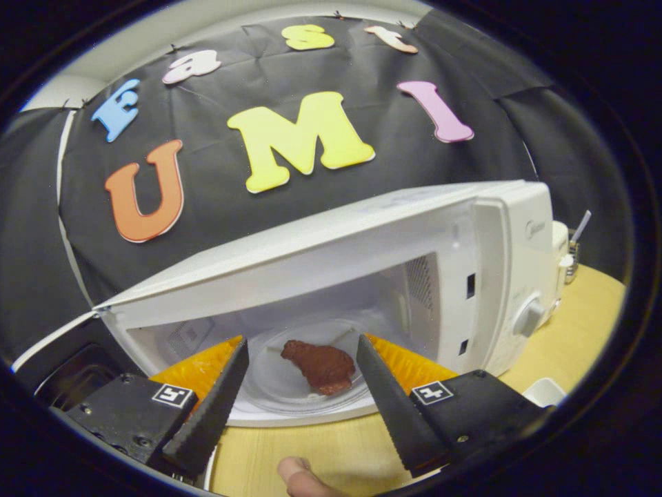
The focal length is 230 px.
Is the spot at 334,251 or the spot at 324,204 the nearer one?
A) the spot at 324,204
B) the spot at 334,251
B
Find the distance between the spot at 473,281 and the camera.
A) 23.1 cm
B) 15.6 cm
B
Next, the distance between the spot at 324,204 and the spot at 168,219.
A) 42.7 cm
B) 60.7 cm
A
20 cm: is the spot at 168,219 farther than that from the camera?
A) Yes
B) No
A
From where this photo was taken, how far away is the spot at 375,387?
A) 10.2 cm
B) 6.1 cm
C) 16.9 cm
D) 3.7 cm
A
